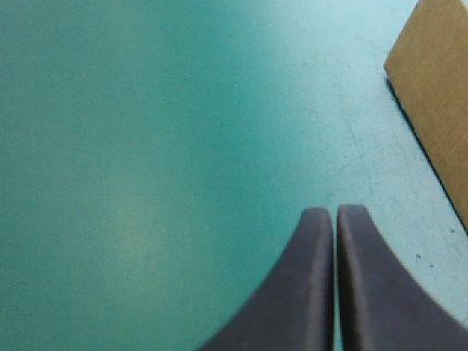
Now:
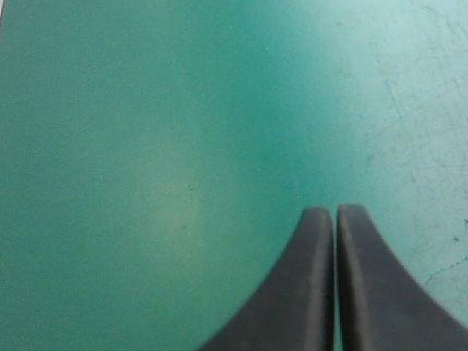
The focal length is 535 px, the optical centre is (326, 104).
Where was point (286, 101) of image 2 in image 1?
[252, 136]
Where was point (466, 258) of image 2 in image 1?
hidden
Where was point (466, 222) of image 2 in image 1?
[417, 256]
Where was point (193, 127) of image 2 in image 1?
[161, 159]
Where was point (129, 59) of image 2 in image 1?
[101, 90]
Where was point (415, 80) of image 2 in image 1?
[374, 121]
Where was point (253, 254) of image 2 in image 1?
[215, 285]
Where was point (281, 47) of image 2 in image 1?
[250, 84]
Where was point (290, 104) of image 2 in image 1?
[256, 140]
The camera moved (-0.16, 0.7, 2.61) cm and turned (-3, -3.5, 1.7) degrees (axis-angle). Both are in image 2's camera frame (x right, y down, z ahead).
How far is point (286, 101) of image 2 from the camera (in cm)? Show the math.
In image 1: (252, 136)
Lens distortion: small
Corrected for the turn = (252, 136) rotated by (3, 3.5, -1.7) degrees = (286, 110)
Parallax in y = 110 − 101 = 9 px, too small to triangulate
Depth by eye ≈ 42.5 cm
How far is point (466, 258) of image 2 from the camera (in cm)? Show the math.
In image 1: hidden, so can't triangulate
Depth by eye ≈ 33.1 cm
